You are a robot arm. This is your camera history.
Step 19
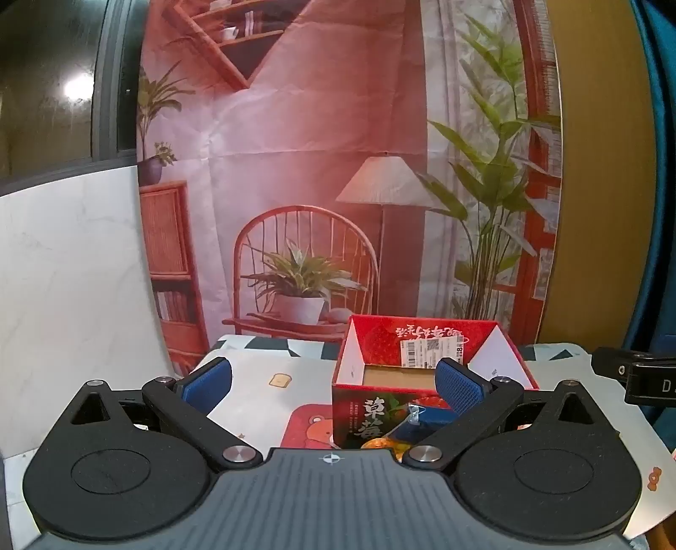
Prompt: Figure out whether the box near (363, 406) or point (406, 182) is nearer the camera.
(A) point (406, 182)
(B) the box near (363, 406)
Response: B

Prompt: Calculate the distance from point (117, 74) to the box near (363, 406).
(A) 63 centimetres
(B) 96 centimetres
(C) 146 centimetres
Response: C

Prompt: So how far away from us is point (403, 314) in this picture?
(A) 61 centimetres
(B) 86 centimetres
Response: B

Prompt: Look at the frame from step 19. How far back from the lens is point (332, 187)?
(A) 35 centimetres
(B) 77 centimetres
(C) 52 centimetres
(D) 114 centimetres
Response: B

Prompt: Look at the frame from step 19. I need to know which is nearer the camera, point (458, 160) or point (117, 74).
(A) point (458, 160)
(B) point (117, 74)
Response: A

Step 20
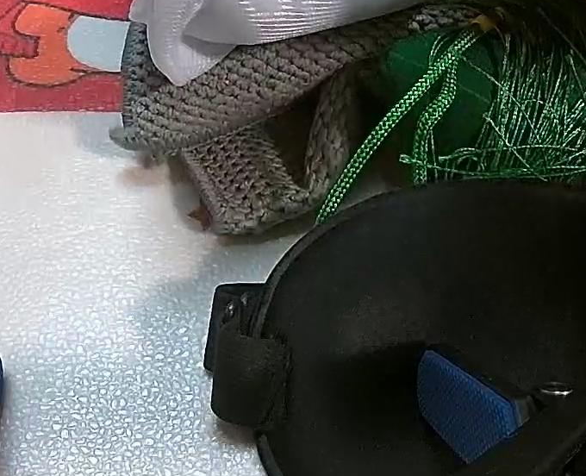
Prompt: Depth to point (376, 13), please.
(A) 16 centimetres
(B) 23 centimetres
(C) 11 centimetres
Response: A

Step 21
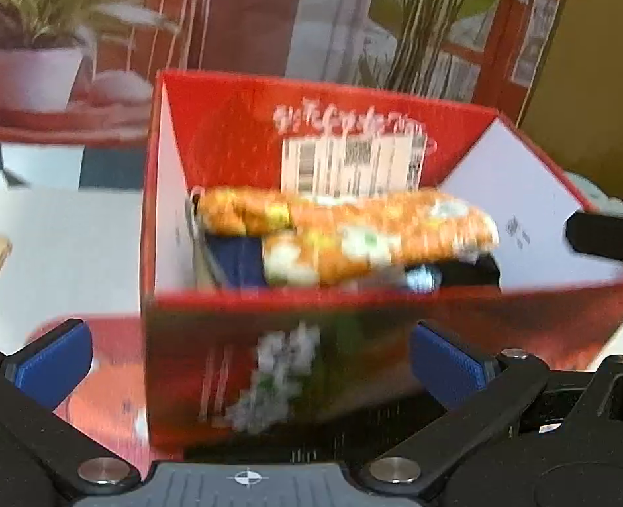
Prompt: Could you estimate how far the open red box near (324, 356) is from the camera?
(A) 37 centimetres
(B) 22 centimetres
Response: B

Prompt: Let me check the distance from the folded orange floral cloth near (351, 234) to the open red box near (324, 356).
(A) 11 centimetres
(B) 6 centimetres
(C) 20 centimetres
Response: A

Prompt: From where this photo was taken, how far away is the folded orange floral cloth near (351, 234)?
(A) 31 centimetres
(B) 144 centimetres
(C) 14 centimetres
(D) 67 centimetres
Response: A

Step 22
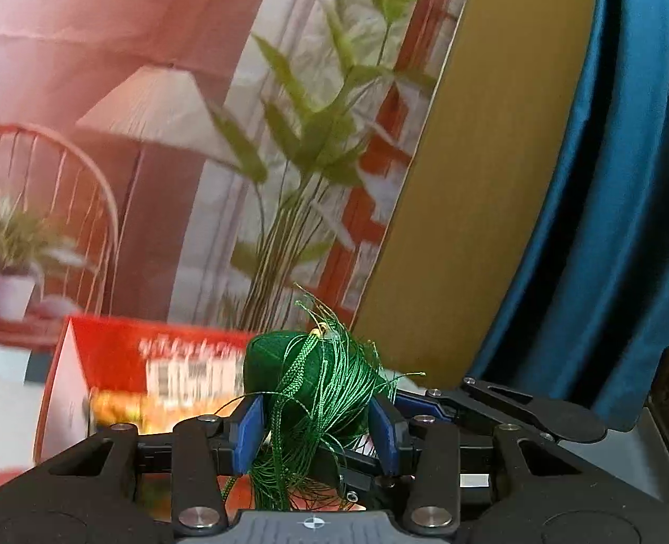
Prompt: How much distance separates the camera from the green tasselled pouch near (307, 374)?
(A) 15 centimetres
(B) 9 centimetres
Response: A

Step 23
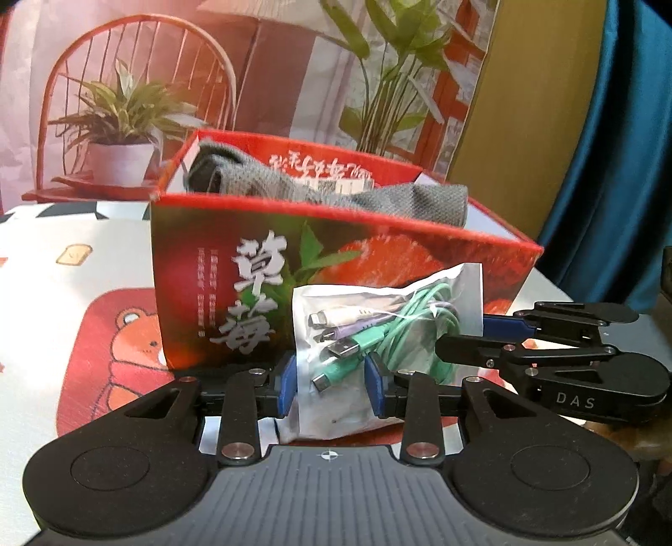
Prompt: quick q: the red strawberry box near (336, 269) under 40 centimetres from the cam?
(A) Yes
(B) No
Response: A

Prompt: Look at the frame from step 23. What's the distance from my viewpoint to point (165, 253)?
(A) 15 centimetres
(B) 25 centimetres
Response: A

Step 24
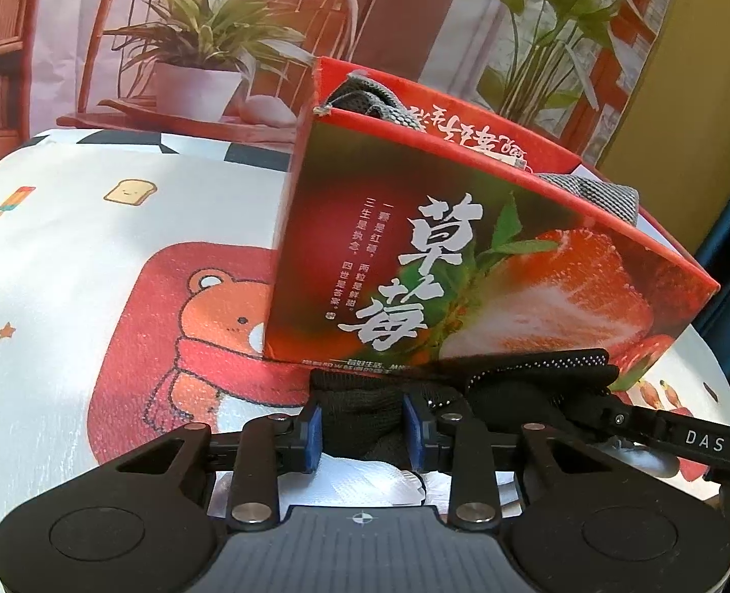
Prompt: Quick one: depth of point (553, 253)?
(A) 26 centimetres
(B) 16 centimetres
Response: B

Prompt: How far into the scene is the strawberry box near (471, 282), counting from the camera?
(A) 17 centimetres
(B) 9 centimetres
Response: A

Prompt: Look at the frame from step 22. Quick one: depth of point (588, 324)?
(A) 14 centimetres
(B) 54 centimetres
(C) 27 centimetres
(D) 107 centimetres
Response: B

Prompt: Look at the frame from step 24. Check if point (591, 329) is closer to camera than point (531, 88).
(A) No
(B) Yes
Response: B

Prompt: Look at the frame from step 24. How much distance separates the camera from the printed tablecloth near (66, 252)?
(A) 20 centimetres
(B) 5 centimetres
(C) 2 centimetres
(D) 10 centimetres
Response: A

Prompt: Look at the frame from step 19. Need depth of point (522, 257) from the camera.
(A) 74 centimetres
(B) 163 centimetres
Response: A

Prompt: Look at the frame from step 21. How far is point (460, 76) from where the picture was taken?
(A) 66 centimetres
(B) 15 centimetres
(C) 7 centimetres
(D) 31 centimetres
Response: A

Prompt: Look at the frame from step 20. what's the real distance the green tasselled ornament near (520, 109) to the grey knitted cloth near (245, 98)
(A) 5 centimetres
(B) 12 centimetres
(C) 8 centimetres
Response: C

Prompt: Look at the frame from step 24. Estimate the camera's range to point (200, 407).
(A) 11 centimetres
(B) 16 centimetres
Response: B

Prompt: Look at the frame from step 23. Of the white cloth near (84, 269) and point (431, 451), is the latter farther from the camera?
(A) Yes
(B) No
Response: B

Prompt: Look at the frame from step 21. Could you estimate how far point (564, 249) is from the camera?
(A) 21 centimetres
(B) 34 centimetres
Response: B

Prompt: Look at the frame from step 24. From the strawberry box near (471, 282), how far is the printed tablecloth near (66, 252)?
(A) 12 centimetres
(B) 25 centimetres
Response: B

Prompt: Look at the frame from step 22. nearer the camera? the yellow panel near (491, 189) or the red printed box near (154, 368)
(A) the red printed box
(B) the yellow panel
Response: A

